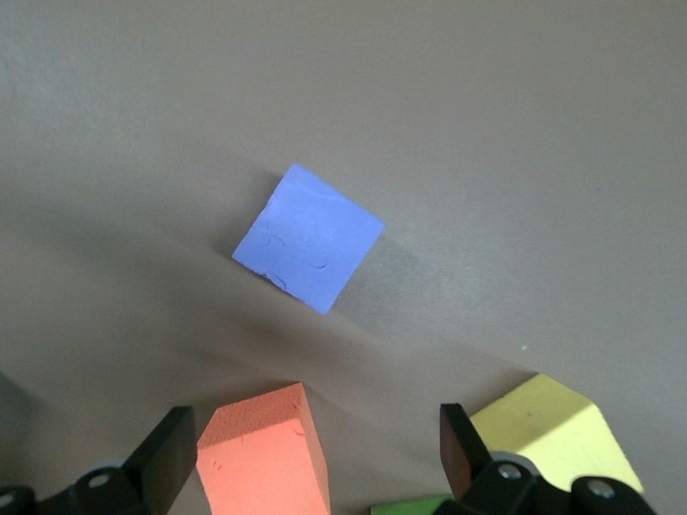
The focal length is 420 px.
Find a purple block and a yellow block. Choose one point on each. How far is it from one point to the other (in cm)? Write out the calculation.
Purple block: pixel (308, 240), depth ≈ 21.7 cm
Yellow block: pixel (544, 423), depth ≈ 23.8 cm
Difference in the image plane ≈ 17.0 cm
Depth difference = 23.8 − 21.7 = 2.1 cm
Total distance = √(difference in the image plane² + depth difference²) = √(17.0² + 2.1²) = 17.1 cm
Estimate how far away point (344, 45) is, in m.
0.271
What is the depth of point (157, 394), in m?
0.267
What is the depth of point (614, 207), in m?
0.287
